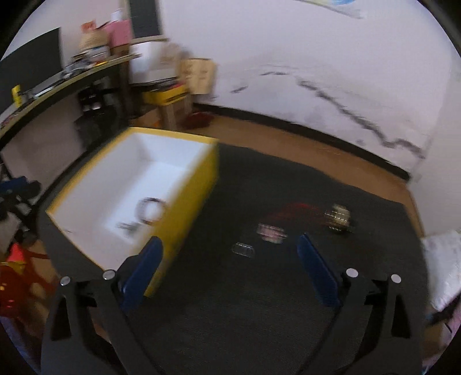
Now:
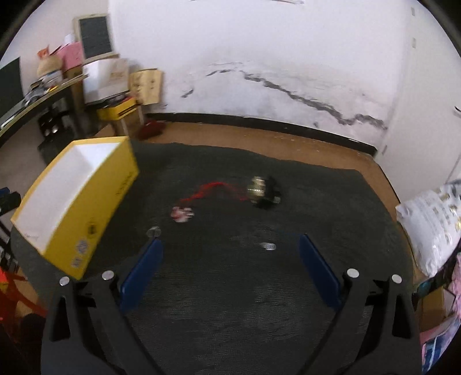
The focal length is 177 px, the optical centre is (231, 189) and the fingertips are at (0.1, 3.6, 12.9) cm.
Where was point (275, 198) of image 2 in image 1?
[350, 227]
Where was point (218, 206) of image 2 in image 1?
[303, 228]
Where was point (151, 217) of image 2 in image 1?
[241, 233]
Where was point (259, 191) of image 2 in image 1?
[342, 220]
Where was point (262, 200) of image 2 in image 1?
[343, 228]
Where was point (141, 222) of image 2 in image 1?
[231, 238]
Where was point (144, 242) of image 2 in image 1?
[239, 261]
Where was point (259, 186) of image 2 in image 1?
[342, 215]
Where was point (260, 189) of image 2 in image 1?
[342, 218]
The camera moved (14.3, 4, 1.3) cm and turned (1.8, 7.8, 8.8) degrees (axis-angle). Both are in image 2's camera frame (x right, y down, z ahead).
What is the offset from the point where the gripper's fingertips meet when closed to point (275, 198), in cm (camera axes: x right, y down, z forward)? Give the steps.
Same point in image 1: (350, 227)
Lens distortion: too large to triangulate
Depth by eye ≈ 34.0 cm
Right of the camera ≈ 8.6 cm
Down from the camera ≈ 1.9 cm
Offset = (right, down, depth) - fingertips = (8.6, 1.9, 34.0) - (0.1, 3.6, 12.9) = (8.5, -1.7, 21.1) cm
Would closing now pinch that exact spot? no
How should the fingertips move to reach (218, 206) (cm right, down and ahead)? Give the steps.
Same point in image 1: (303, 228)
Lens distortion: too large to triangulate
Depth by eye ≈ 35.1 cm
Right of the camera = (x - centre x) · depth / focal length = (218 - 231) · 35.1 / 177 = -2.6 cm
Down from the camera = (y - centre y) · depth / focal length = (206 - 189) · 35.1 / 177 = 3.4 cm
Offset = (right, down, depth) - fingertips = (-2.6, 3.4, 35.1) - (0.1, 3.6, 12.9) = (-2.7, -0.2, 22.2) cm
Would closing now pinch that exact spot? no
